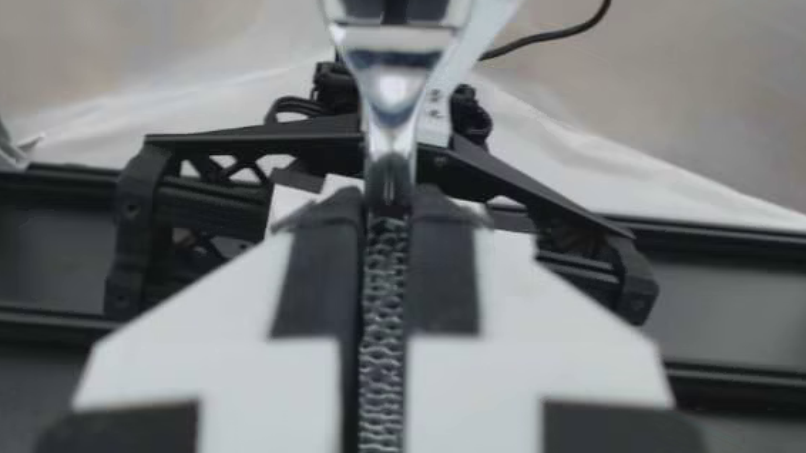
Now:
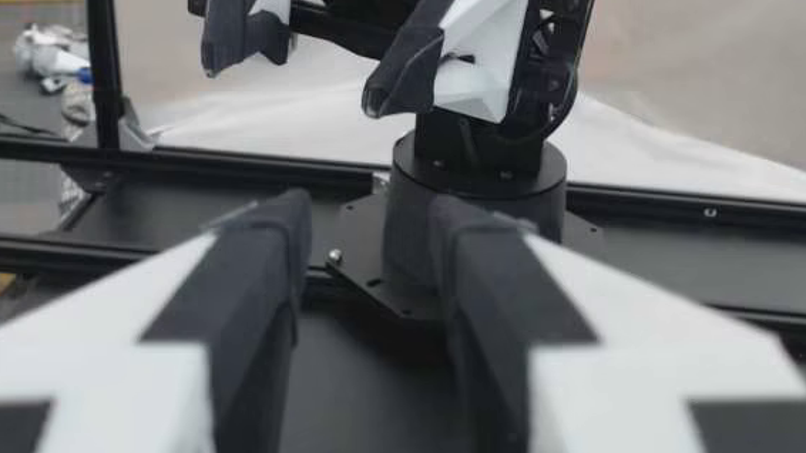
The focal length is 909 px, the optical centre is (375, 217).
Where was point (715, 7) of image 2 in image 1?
[629, 8]
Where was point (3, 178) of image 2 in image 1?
out of view
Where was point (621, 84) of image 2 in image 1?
[531, 78]
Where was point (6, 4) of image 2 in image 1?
out of view
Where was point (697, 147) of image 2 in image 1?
[606, 149]
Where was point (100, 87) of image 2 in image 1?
out of view
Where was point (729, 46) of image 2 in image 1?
[642, 48]
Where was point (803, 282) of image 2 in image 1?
[707, 318]
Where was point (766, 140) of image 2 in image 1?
[675, 145]
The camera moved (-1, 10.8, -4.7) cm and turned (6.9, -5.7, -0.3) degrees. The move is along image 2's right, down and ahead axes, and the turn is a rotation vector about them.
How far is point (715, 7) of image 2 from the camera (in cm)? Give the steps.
Match in image 1: (629, 8)
Lens distortion: small
Corrected for the turn = (629, 8) rotated by (-6.9, 5.7, 0.3) degrees = (724, 117)
Disparity in y = 117 − 7 = 110 px
Pixels from centre = 117 − 217 = -100 px
Depth = (focal length × move down − pixels from centre × move ahead) ÷ disparity = (909 × 10.8 − (-100) × (-4.7)) ÷ 110 = (9817.2 − 470) ÷ 110 = 9347.2 ÷ 110 = 85.0 cm
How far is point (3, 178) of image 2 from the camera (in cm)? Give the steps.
Match in image 1: out of view, so can't triangulate
Depth ≈ 231.8 cm
